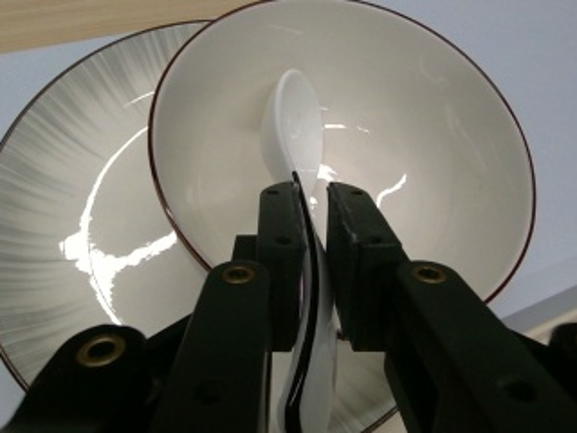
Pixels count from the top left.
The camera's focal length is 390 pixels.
### What depth does the camera see pixel (374, 36) at? Roughly is fine. Use a full sentence.
Relative to the camera, pixel (374, 36) sits at a depth of 14cm.

### Pixel (527, 327) or pixel (309, 314), which one's closer? Use a full sentence.
For pixel (309, 314) versus pixel (527, 327), closer to the camera is pixel (309, 314).

### What distance is pixel (166, 22) from the camera at? Roughly is fine. Use a full sentence.
Along the camera's viewing axis, pixel (166, 22) is 25cm out.

### Which is the more distant of pixel (242, 161) and pixel (431, 269)? Use a full sentence.
Of pixel (242, 161) and pixel (431, 269), the more distant from the viewpoint is pixel (242, 161).

### Compute the depth of pixel (384, 318) in camera coordinates. Roughly is fine. Use a full sentence.
From the lens, pixel (384, 318) is about 8cm away.

### Give the 3D distance separating pixel (374, 36) and pixel (384, 318). Roughly is fine. Use a full sentence.
A string stretched from pixel (374, 36) to pixel (384, 318) would measure 11cm.

### If you stretched a string from pixel (527, 327) straight to pixel (309, 314), how long would it be? Roughly is fine. Use a full sentence.
The straight-line distance between pixel (527, 327) and pixel (309, 314) is 14cm.

